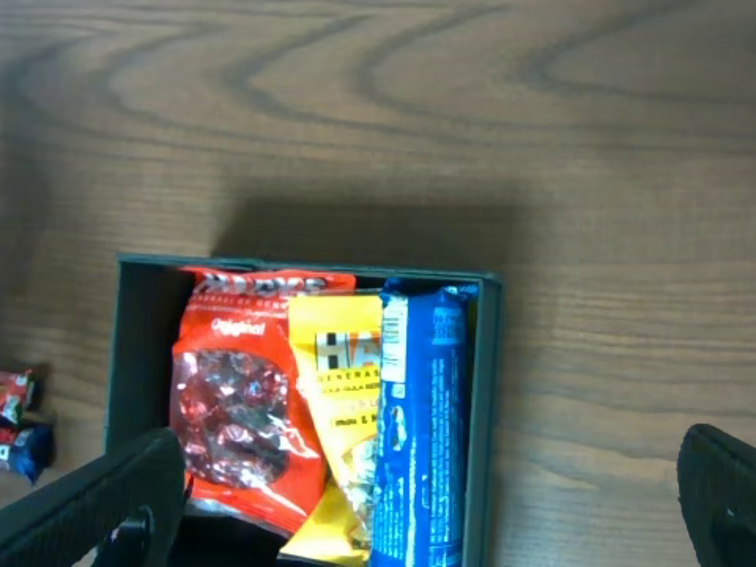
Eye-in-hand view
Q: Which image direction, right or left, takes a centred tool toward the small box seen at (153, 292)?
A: left
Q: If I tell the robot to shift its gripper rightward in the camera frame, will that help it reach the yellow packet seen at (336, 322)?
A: no
